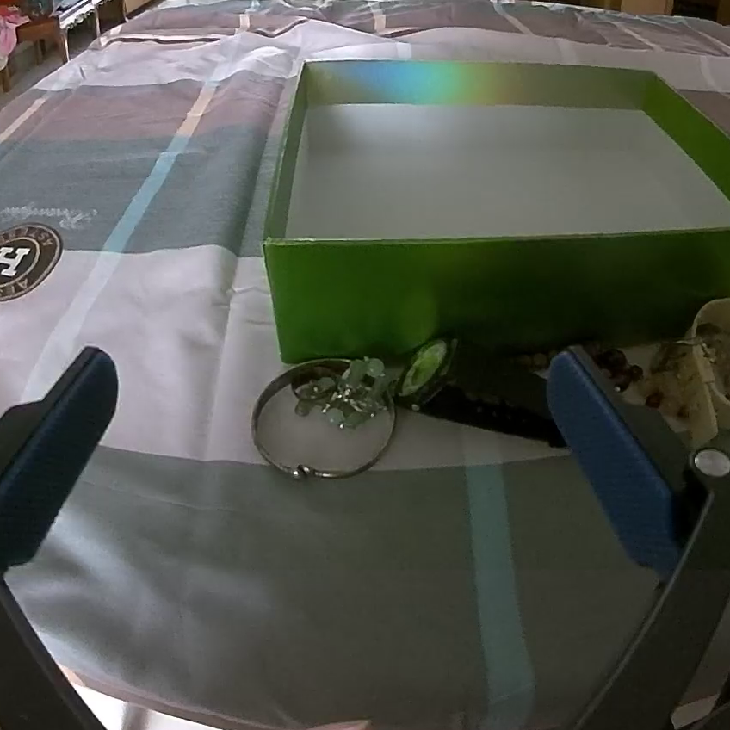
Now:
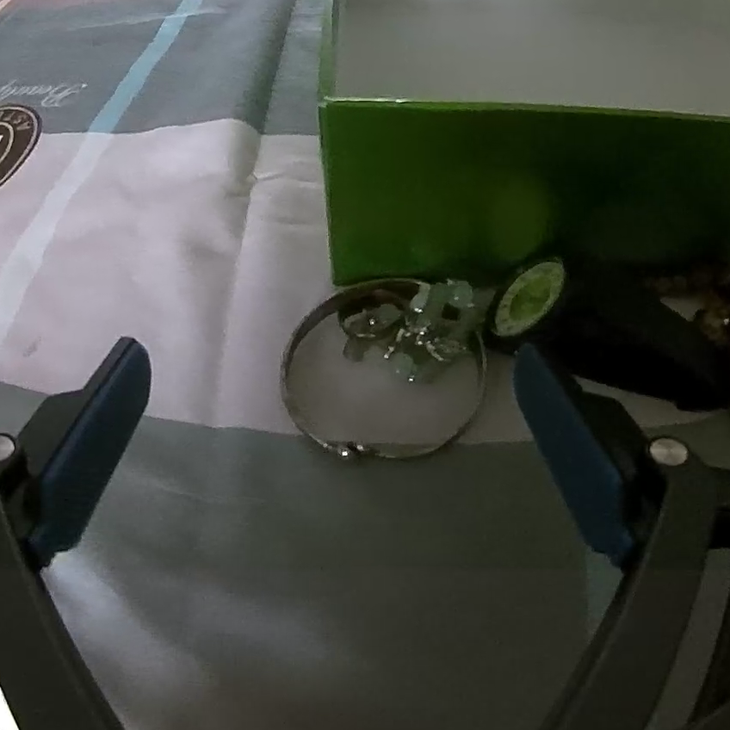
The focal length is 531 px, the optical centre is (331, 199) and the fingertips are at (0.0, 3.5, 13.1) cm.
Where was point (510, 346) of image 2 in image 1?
[407, 403]
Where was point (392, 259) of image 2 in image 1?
[327, 346]
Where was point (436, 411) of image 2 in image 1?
[359, 446]
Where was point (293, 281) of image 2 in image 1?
[259, 363]
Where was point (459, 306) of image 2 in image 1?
[374, 375]
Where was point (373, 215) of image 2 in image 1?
[309, 318]
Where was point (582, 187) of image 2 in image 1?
[477, 291]
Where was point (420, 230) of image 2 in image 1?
[345, 326]
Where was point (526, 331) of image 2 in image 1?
[416, 391]
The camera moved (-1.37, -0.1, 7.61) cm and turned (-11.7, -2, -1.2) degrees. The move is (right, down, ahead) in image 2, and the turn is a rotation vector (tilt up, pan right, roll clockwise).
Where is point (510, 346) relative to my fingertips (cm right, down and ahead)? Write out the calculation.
In image 1: (407, 403)
Lens distortion: large, but it has little effect on this depth
Without the rotation = (407, 403) rotated by (11.7, 2, 1.2) degrees = (418, 288)
Shift in x = 418 - 510 = -92 px
Pixels from centre = 418 - 331 = 87 px
Depth = (focal length * move right - pixels from centre * move ahead) / shift = (531 * (-1.37) - 87 * 7.61) / (-92) = (-727.47 - 662.07) / (-92) = -1389.54 / (-92) = 15.1 cm
Right of the camera ≈ 5.5 cm
Down from the camera ≈ 4.5 cm
Offset = (right, down, depth) - fingertips = (5.5, 4.5, 15.1) - (0.0, 3.5, 13.1) = (5.5, 1.0, 2.0) cm
Between the fingers? no
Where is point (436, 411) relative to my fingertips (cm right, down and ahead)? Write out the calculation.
In image 1: (359, 446)
Lens distortion: too large to triangulate
Depth by eye ≈ 14.4 cm
Right of the camera ≈ 3.1 cm
Down from the camera ≈ 6.2 cm
Offset = (right, down, depth) - fingertips = (3.1, 6.2, 14.4) - (0.0, 3.5, 13.1) = (3.1, 2.7, 1.3) cm
Between the fingers? no
